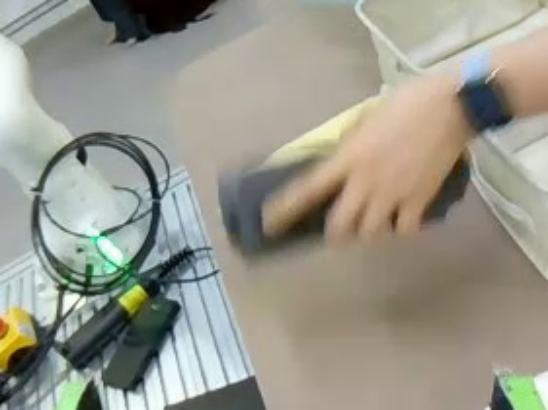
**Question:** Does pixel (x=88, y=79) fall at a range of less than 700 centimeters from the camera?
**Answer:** Yes.

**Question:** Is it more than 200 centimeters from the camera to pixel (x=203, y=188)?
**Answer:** No.

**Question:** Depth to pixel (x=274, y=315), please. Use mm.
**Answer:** 741 millimeters or so.

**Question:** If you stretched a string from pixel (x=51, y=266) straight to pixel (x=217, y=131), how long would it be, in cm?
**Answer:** My estimate is 32.7 centimeters.

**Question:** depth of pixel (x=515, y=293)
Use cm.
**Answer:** 63.0 centimeters or so.

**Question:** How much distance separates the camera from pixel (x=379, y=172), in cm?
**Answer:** It's roughly 52.3 centimeters from the lens.

